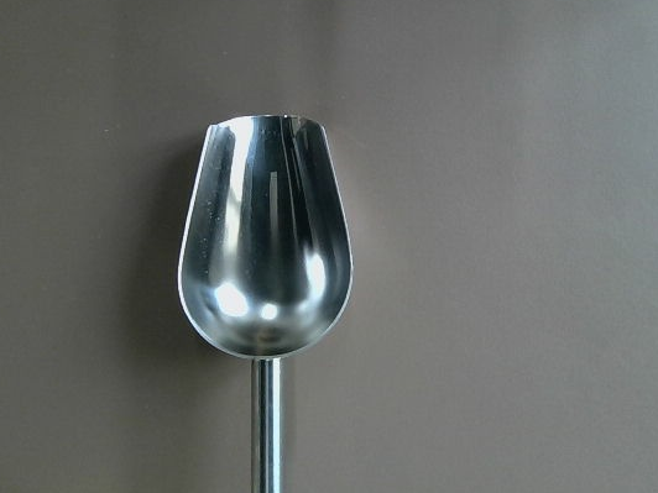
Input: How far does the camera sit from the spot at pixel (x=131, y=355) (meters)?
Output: 0.363 m
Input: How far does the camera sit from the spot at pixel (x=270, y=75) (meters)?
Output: 0.356 m
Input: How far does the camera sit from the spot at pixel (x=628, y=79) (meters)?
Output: 0.350 m
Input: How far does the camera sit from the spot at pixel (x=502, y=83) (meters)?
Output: 0.352 m
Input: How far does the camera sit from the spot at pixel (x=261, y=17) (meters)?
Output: 0.355 m
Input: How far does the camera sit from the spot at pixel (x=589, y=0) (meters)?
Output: 0.349 m
